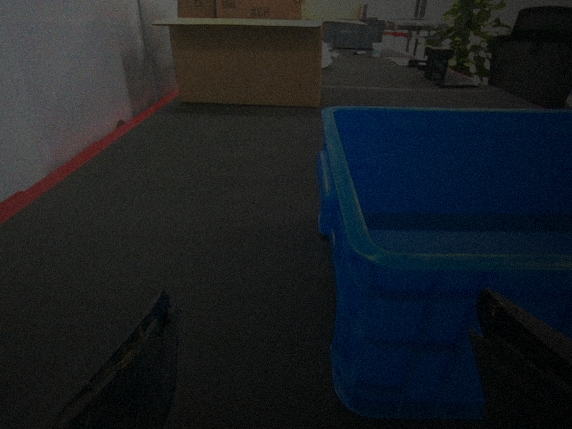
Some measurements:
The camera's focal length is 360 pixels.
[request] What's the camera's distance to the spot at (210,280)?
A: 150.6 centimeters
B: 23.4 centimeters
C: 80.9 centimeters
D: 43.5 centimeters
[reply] D
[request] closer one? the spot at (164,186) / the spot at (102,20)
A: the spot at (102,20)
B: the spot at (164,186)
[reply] B
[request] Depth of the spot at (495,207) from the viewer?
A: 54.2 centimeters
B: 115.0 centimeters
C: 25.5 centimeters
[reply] A
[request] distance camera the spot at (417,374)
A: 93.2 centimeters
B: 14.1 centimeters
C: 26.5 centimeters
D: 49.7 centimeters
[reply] C
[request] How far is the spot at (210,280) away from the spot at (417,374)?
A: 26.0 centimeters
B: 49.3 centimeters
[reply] A
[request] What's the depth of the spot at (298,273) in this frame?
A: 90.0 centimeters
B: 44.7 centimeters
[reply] B
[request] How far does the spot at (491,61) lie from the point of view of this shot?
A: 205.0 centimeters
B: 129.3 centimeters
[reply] A
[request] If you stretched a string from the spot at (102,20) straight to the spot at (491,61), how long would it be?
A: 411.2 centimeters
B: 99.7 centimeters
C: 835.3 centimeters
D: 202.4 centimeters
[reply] D
